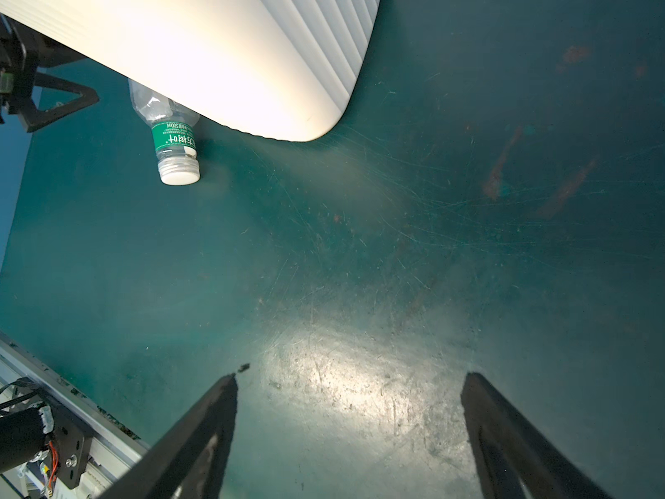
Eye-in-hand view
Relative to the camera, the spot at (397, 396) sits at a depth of 9.3 in.
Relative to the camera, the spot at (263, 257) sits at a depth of 11.8 in.
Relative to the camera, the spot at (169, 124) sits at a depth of 12.2 in.
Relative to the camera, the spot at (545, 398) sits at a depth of 7.6 in.
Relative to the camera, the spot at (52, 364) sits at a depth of 17.9 in.
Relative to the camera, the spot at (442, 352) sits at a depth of 8.7 in.
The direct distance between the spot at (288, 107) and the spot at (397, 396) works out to 9.1 in.
